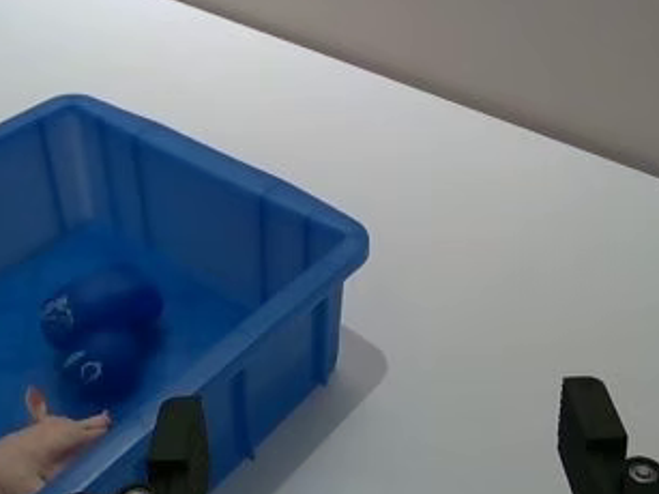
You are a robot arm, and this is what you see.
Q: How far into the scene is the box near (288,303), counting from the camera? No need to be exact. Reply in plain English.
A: Maybe 0.30 m.
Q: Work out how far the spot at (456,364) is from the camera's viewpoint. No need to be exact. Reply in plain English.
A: Somewhere near 0.37 m.
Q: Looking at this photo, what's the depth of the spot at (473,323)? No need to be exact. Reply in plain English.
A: Depth: 0.39 m.
